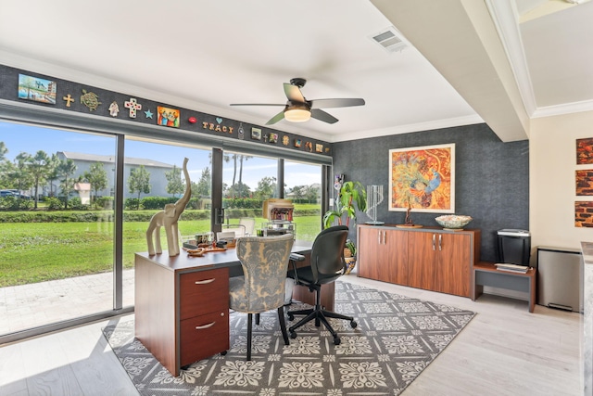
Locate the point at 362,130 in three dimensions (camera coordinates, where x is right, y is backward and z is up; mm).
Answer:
(1196, -5512, 1221)

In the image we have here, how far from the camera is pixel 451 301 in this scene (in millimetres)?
3887

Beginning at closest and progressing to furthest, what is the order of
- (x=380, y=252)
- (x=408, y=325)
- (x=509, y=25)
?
(x=509, y=25) < (x=408, y=325) < (x=380, y=252)

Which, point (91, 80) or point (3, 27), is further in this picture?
point (91, 80)

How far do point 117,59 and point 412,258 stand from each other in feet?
14.1

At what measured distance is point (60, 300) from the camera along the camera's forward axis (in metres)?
3.10

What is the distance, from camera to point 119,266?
11.1 feet

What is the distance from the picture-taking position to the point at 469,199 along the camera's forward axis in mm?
4508

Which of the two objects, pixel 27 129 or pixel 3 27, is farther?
pixel 27 129

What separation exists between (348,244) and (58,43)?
15.1ft

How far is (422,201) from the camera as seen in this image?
4.91m

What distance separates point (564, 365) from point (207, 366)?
2778 millimetres

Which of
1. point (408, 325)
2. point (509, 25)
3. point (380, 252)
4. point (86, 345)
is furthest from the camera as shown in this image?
point (380, 252)

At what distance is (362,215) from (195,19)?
4331 millimetres

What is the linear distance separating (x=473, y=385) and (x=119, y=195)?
12.1 feet

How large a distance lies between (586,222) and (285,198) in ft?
13.4

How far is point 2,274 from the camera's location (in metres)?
2.78

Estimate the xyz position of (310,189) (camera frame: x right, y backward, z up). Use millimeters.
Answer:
(281, -5969, 163)

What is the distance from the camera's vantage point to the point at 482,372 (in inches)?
90.5

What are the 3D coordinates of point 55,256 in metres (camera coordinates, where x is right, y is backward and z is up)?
(-2.43, -3.08, -0.59)

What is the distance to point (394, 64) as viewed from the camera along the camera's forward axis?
2.76 metres

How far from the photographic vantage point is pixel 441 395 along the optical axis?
6.64ft
